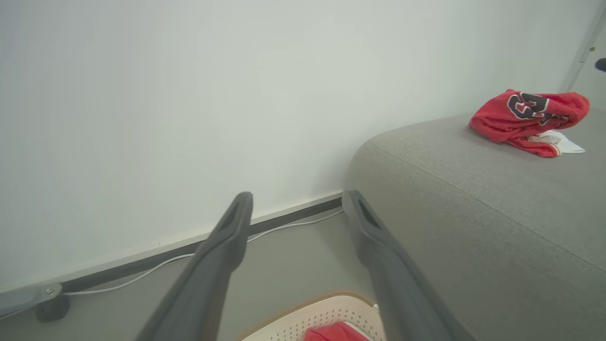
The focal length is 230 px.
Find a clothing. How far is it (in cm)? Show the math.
Position in the image: (518, 115)
Endpoints: (519, 148), (535, 94)
Apparent size = √((535 - 519)² + (148 - 94)²) = 56 px
True size ≈ 10.7 cm
Depth = focal length × true size / apparent size = 230 × 10.7 / 56 = 43.9 cm
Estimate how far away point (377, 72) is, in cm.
66.4
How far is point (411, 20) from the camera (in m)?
0.621
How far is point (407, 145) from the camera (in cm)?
52.4
